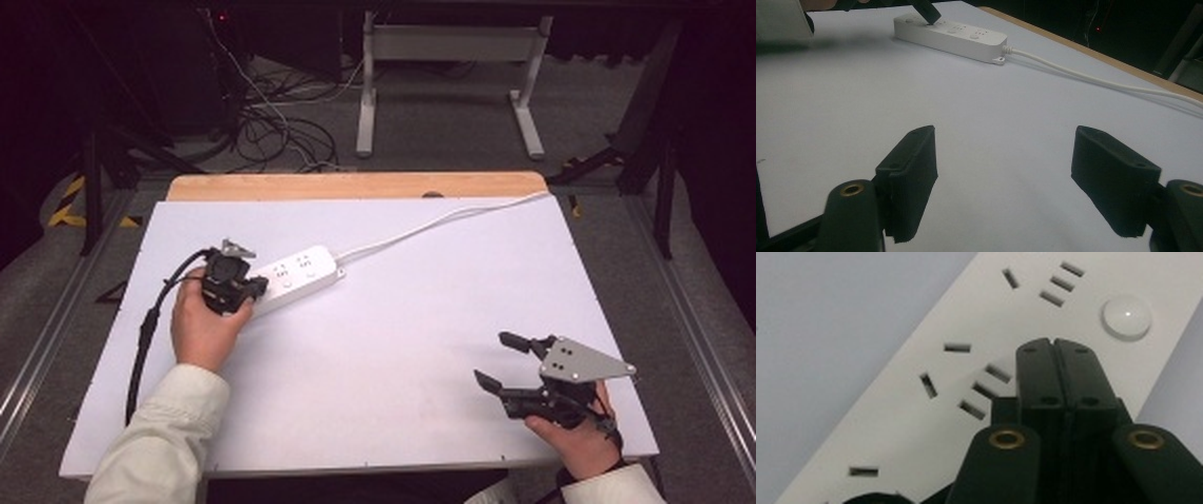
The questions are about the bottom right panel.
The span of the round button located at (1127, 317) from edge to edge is 1.5 cm.
